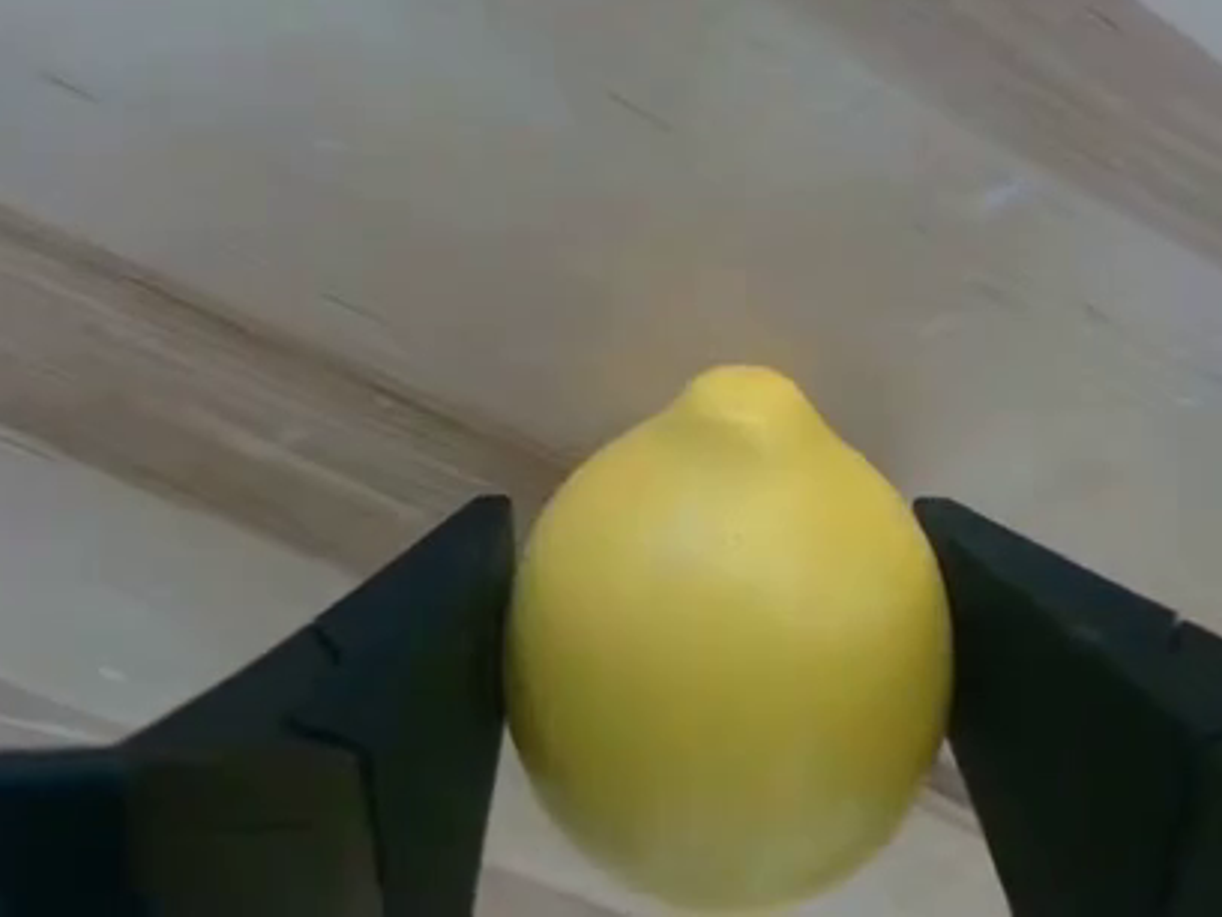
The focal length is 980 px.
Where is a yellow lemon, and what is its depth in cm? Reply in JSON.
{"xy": [726, 660], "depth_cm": 8.2}
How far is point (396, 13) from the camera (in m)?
0.094
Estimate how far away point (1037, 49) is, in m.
0.100
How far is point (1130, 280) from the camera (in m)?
0.108
